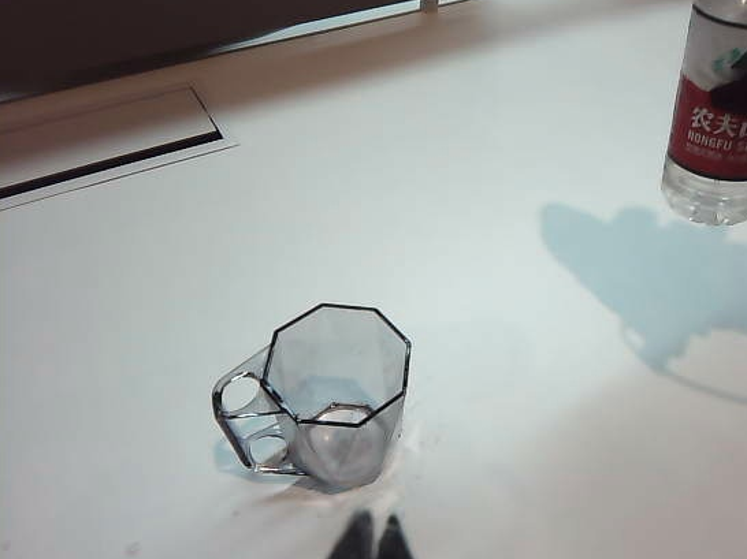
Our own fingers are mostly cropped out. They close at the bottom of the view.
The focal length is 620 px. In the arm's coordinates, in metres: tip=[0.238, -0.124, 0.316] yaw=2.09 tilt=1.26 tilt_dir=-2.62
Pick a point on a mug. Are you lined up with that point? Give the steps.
Mug: pixel (339, 391)
Spot straight below the gripper: below the picture
Error right in the picture ≈ -0.051 m
Error up in the picture ≈ 0.199 m
Picture right, in the arm's axes = (cos(yaw), sin(yaw)) = (cos(2.09), sin(2.09)) = (-0.496, 0.868)
Picture up, in the arm's axes = (-sin(yaw), cos(yaw)) = (-0.868, -0.496)
Move = error right × picture right + error up × picture up = -0.051 × (-0.496, 0.868) + 0.199 × (-0.868, -0.496) = (-0.147, -0.143) m
New position = tip + move = (0.238, -0.124) + (-0.147, -0.143) = (0.091, -0.267) m
Length of the move = √((-0.147)² + (-0.143)²) = 0.205 m
Lined up (within 0.02 m)? 0.205 ≥ 0.02, so no
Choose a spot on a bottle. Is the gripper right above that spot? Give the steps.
Bottle: pixel (732, 111)
Spot straight below the gripper: below the picture
Error right in the picture ≈ 0.159 m
Error up in the picture ≈ 0.256 m
Picture right, in the arm's axes = (cos(yaw), sin(yaw)) = (cos(2.09), sin(2.09)) = (-0.496, 0.868)
Picture up, in the arm's axes = (-sin(yaw), cos(yaw)) = (-0.868, -0.496)
Move = error right × picture right + error up × picture up = 0.159 × (-0.496, 0.868) + 0.256 × (-0.868, -0.496) = (-0.301, 0.011) m
New position = tip + move = (0.238, -0.124) + (-0.301, 0.011) = (-0.063, -0.113) m
Length of the move = √((-0.301)² + 0.011²) = 0.301 m
Lined up (within 0.02 m)? 0.301 ≥ 0.02, so no
